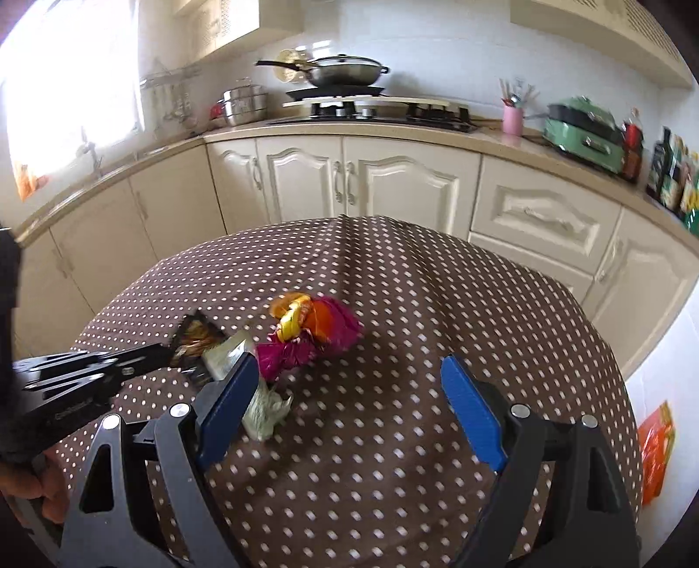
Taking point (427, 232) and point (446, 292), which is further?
point (427, 232)

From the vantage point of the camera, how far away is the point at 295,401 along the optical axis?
159mm

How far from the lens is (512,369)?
166mm

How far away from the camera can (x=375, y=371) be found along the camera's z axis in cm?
17.5

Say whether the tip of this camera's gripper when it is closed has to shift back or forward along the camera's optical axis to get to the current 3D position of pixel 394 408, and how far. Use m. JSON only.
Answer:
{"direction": "forward", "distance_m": 0.023}

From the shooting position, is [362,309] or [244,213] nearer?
[362,309]

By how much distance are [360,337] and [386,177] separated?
63.8 cm

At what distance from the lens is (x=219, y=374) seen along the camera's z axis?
0.156m

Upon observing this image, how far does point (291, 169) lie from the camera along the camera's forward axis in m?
0.890

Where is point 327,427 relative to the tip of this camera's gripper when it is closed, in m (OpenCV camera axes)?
(-0.014, 0.049, 0.016)

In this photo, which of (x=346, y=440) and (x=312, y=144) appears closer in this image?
(x=346, y=440)

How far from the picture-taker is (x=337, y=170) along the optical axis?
799 millimetres

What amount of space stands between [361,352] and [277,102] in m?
1.654

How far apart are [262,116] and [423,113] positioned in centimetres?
99.3

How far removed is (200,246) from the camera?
1.063 ft

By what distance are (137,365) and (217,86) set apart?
6.733ft

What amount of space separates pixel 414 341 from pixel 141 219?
1.252 metres

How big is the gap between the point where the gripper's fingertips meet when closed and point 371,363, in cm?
5.6

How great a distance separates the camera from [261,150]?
0.910m

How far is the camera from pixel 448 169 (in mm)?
613

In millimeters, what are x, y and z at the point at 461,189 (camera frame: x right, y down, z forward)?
(292, -246, 626)

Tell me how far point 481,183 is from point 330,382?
2.059 feet

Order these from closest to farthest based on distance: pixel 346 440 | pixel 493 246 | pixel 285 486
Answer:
1. pixel 285 486
2. pixel 346 440
3. pixel 493 246

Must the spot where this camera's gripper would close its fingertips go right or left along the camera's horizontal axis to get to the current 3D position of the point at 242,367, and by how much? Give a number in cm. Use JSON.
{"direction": "left", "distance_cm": 4.2}

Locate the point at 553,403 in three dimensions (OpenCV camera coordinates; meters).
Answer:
(0.145, 0.084, 0.135)

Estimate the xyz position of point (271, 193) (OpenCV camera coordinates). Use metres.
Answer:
(-0.312, -0.368, 1.020)

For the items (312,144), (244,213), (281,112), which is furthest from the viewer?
(281,112)
